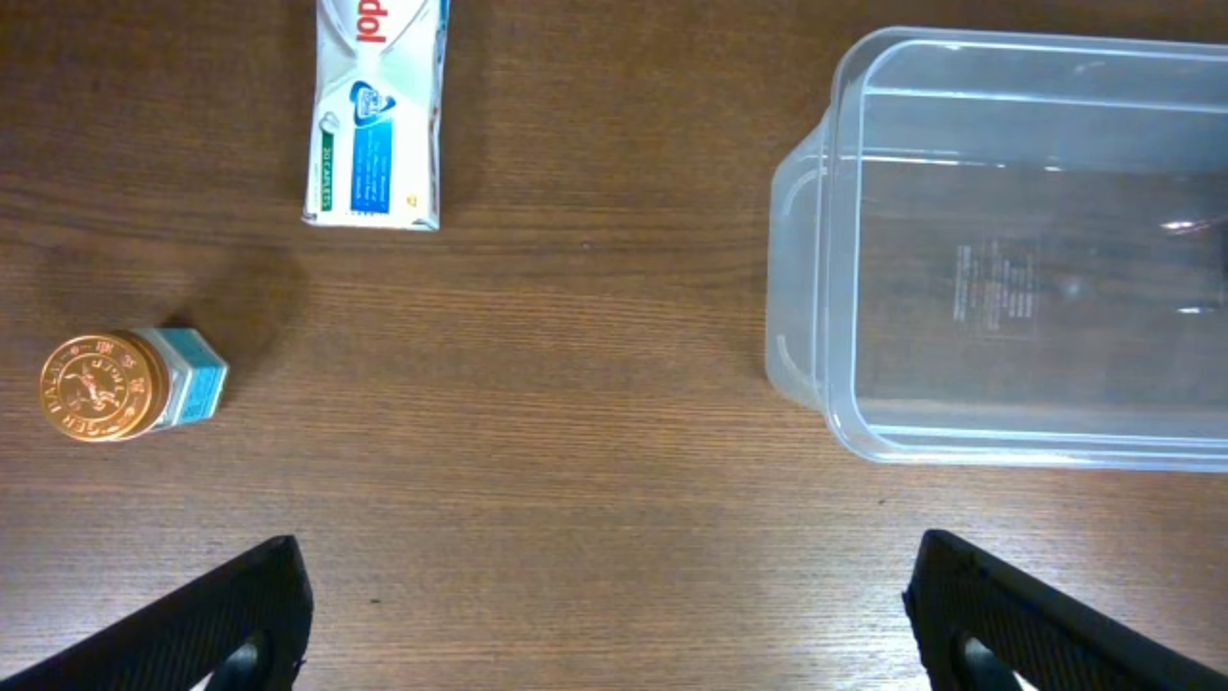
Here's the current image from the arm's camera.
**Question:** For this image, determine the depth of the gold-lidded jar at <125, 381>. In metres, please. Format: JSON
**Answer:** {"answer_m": 0.215}

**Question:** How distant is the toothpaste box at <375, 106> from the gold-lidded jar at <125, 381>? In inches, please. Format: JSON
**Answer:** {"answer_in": 5.2}

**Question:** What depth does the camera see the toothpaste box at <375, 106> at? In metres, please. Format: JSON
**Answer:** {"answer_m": 0.240}

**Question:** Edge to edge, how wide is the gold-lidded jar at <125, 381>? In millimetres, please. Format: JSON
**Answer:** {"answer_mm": 37}

